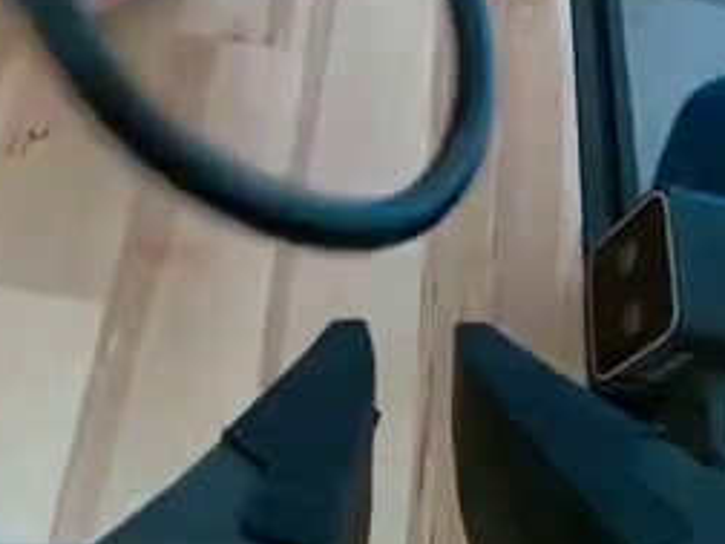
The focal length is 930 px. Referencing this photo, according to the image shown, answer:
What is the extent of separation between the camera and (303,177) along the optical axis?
0.290 m

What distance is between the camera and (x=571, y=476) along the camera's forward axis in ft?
0.232

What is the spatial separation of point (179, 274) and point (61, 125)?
6.3cm

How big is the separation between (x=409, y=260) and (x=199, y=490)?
21.8 centimetres

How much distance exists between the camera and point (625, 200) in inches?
12.16

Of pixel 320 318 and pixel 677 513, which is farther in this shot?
pixel 320 318

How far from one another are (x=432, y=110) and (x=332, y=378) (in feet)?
0.767

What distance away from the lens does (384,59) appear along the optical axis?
12.51 inches

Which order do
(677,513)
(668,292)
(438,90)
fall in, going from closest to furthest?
(677,513), (668,292), (438,90)

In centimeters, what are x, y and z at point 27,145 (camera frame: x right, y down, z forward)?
(-10.2, -3.8, 27.6)

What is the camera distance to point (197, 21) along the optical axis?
12.23 inches

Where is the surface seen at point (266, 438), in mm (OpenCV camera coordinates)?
(-8, 13, 75)

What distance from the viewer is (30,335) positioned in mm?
250

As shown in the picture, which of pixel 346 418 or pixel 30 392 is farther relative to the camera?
pixel 30 392

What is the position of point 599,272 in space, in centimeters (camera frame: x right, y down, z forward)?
(6.9, 0.0, 27.6)

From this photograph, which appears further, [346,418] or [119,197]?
[119,197]

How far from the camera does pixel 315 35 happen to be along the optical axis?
31.7 cm

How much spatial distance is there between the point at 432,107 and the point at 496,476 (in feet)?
0.775

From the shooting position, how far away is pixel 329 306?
270 millimetres

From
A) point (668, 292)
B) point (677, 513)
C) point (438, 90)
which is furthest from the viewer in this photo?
point (438, 90)

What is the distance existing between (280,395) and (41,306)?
189 millimetres

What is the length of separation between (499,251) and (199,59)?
116 millimetres

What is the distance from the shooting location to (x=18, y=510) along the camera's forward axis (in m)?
0.229
